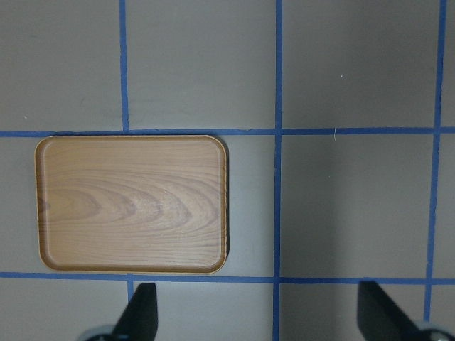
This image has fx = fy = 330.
1. What's the approach-axis offset to the tray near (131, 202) from the fingertips? No need to be exact.
Around 37 centimeters to go.
2. Measure the sideways offset of the tray from the jaws. No need to be exact.
17 centimeters to the left.
